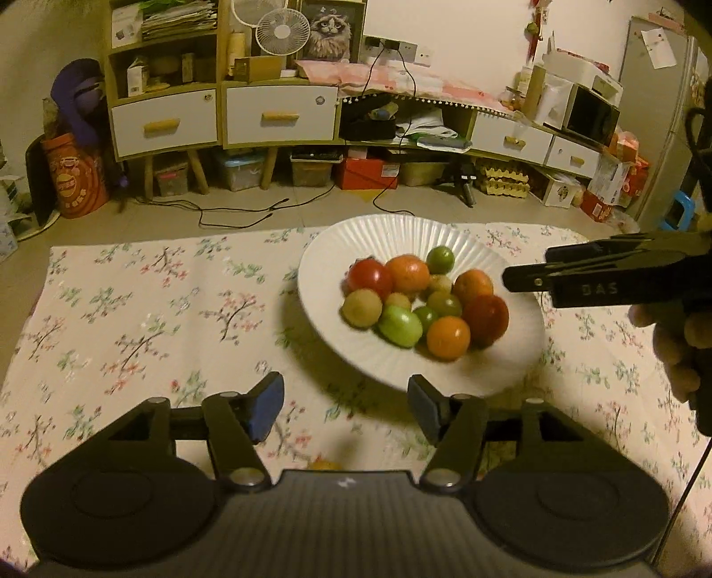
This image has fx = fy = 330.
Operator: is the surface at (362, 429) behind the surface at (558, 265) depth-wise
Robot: yes
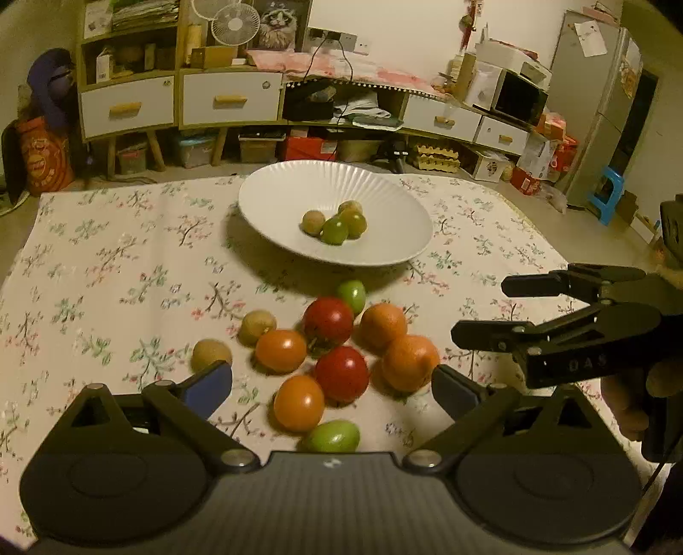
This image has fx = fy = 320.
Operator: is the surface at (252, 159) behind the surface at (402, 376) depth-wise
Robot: yes
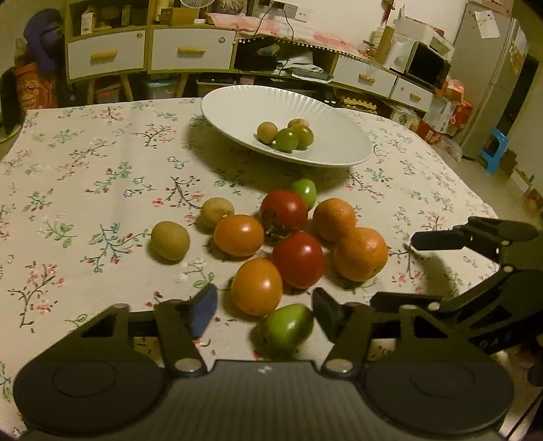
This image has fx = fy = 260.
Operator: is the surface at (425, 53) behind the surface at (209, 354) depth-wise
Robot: yes
